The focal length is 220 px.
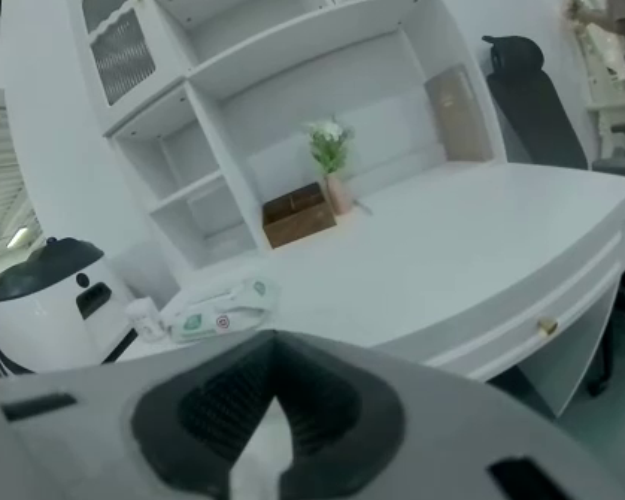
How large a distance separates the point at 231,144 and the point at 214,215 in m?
0.275

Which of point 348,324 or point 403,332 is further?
point 348,324

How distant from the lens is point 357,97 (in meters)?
0.633

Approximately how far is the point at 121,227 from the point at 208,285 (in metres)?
0.592

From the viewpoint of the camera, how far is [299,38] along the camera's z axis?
0.429 m

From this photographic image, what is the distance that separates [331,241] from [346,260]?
0.381 ft

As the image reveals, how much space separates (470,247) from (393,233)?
0.153 m

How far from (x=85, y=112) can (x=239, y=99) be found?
0.698 metres

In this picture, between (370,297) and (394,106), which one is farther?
(394,106)

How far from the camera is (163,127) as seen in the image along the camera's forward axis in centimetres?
54.6

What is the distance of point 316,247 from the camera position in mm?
511

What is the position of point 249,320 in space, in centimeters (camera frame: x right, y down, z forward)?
(-8.7, 10.0, 30.7)

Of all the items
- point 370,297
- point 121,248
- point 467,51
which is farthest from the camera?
point 121,248

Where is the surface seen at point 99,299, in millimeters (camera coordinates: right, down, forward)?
(-699, 187, 561)

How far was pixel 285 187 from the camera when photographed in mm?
734

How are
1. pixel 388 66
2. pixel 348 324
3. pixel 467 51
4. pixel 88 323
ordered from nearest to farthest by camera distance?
pixel 348 324
pixel 467 51
pixel 88 323
pixel 388 66

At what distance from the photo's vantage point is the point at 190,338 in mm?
313

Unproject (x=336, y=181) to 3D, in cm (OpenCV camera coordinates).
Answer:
(7.2, -20.0, 64.2)

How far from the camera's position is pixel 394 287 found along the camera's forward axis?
28.5 cm

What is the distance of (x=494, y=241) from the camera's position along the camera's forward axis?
0.269 meters

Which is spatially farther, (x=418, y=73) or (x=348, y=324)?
(x=418, y=73)

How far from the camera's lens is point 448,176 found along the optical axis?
565 millimetres

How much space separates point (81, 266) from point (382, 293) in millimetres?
880
